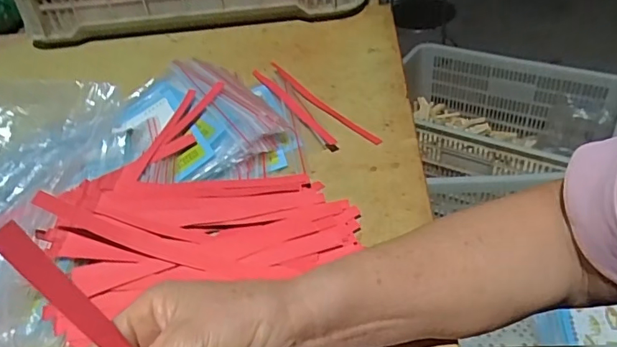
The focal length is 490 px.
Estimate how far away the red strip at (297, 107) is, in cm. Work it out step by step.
Edges: (256, 70), (336, 148)
Real span ≈ 12.9 cm
Span in the image = sqrt((336 - 256)^2 + (148 - 70)^2) = 112 px
Distance = focal length * real span / span in the image = 490 * 12.9 / 112 = 56.4 cm
